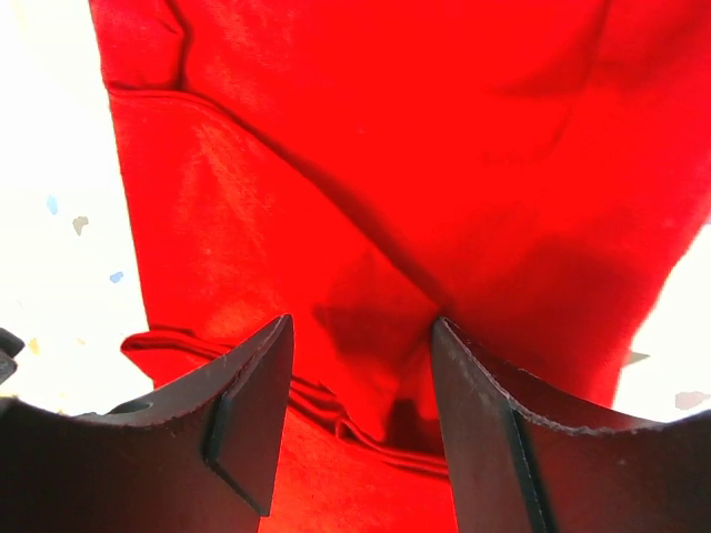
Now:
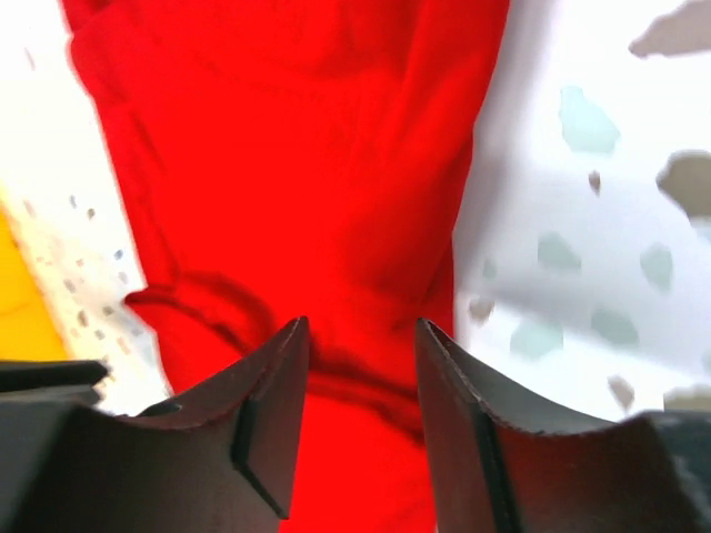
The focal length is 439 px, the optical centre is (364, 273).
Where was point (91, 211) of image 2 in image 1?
[82, 219]
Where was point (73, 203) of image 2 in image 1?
[53, 208]
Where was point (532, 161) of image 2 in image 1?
out of view
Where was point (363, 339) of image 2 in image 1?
hidden
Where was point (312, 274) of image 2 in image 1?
hidden
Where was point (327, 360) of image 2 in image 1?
hidden
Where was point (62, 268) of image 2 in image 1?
[19, 285]
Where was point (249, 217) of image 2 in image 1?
[373, 253]
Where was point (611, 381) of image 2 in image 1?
out of view
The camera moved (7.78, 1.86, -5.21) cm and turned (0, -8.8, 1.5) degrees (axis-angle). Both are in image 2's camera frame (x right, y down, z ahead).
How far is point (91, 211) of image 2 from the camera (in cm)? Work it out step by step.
Same point in image 1: (82, 219)
Lens distortion: small
Corrected for the turn = (82, 219) rotated by (0, 8.8, -1.5) degrees = (168, 229)
Disparity in x = 168 − 91 = 77 px
Pixels from centre = 168 − 364 = -196 px
Depth = (focal length × move right − pixels from centre × move ahead) / disparity = (439 × 7.78 − (-196) × (-5.21)) / 77 = (3415.42 − 1021.16) / 77 = 2394.26 / 77 = 31.1 cm
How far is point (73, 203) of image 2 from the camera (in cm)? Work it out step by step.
Same point in image 1: (53, 208)
Lens distortion: small
Corrected for the turn = (53, 208) rotated by (0, 8.8, -1.5) degrees = (144, 220)
Disparity in x = 144 − 73 = 71 px
Pixels from centre = 144 − 364 = -220 px
Depth = (focal length × move right − pixels from centre × move ahead) / disparity = (439 × 7.78 − (-220) × (-5.21)) / 71 = (3415.42 − 1146.2) / 71 = 2269.22 / 71 = 32.0 cm
